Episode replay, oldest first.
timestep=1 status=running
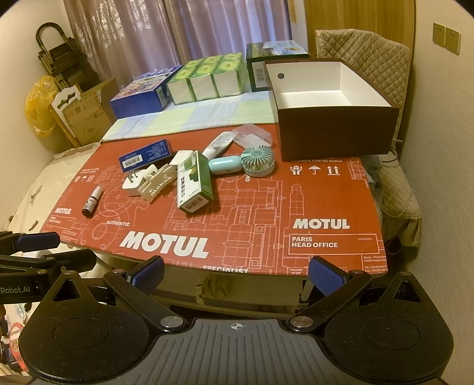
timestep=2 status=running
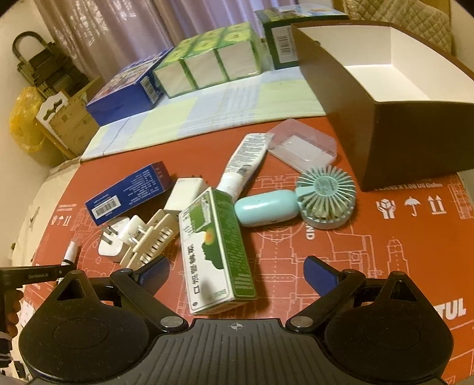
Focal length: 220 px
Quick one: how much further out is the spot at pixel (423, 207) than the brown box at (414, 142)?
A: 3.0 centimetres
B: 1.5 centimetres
A
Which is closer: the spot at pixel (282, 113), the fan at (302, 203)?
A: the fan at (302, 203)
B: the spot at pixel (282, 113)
A
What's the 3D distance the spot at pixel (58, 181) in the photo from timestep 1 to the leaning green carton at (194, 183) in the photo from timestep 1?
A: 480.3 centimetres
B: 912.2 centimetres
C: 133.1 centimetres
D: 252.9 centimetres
C
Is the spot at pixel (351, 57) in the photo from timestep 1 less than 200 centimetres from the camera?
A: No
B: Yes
B
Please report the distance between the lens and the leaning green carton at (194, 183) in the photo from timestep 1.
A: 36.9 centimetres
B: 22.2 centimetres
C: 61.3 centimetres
A
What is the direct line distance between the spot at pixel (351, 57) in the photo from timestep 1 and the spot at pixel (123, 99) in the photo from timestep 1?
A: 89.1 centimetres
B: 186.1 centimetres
A
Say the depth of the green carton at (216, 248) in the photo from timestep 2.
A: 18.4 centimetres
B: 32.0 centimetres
A
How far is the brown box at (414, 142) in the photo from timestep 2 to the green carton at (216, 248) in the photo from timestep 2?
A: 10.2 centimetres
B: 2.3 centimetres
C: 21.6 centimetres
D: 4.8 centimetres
C
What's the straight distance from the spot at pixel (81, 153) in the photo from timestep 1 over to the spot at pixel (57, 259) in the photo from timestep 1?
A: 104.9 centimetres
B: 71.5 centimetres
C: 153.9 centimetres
C
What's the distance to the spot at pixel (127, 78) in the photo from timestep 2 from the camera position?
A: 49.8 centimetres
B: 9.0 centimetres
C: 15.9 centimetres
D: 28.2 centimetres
A
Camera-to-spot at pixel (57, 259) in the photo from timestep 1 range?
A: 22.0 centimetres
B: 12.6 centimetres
B
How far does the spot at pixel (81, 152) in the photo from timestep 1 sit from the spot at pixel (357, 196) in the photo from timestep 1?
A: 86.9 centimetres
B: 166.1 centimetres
B
